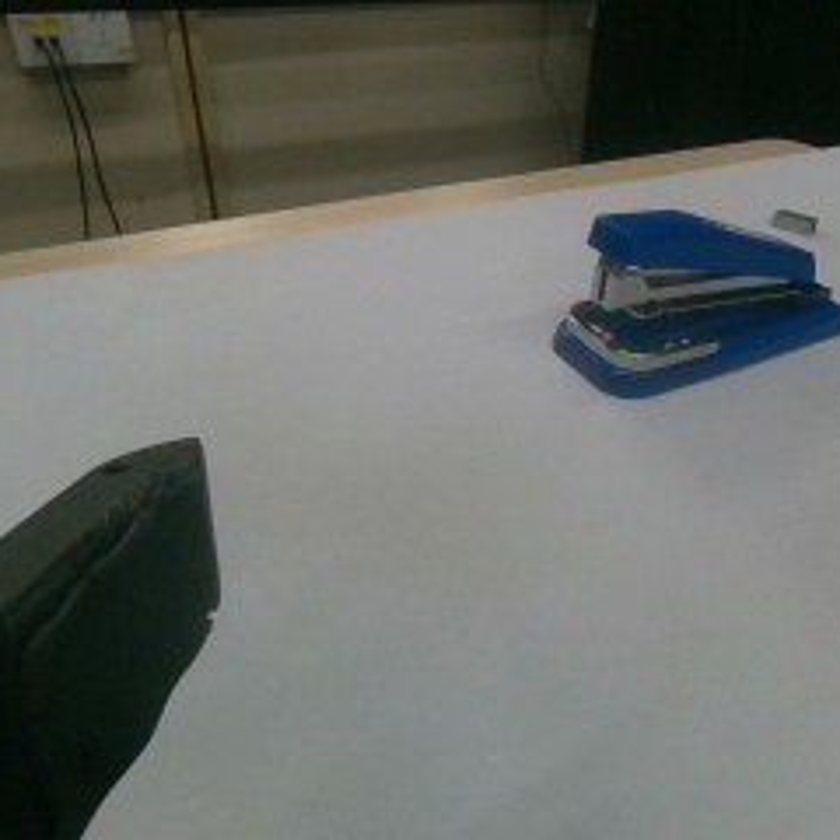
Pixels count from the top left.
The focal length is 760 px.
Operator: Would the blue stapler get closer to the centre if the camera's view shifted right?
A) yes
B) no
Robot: A) yes
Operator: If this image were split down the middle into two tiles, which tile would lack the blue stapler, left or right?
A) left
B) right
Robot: A) left
